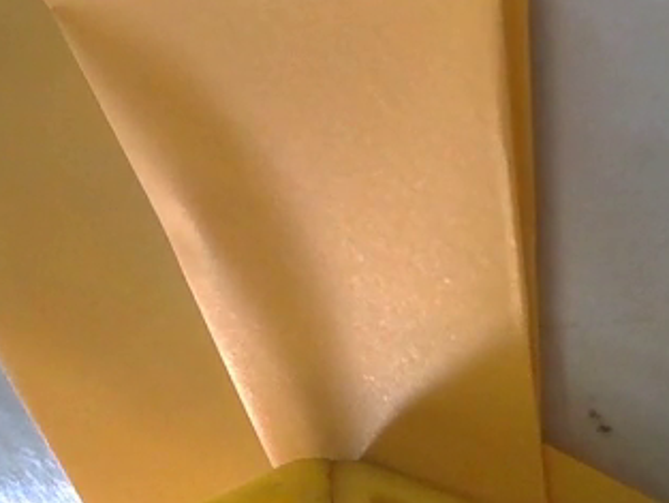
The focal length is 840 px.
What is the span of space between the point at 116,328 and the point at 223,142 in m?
0.04

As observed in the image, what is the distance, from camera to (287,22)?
0.07 metres

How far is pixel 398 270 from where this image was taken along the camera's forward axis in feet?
0.26

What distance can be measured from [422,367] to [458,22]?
3.2 cm

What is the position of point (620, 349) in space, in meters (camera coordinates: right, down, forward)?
(0.024, 0.008, 0.070)

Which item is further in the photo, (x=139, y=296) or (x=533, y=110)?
(x=139, y=296)

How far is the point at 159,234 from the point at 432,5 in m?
0.05

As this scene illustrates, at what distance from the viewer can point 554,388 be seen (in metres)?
0.07

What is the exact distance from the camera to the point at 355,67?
72mm

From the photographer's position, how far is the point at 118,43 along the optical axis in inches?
3.56

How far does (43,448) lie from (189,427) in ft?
0.14

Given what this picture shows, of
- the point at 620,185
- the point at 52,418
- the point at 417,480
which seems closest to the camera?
the point at 620,185

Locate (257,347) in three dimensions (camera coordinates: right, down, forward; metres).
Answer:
(-0.009, 0.010, 0.094)

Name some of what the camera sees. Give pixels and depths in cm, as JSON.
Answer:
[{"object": "paper", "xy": [281, 157], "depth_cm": 8.1}]

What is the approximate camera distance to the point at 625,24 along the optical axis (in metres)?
0.06

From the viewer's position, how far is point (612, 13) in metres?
0.06

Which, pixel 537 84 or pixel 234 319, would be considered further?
pixel 234 319

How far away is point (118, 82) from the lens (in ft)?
0.30
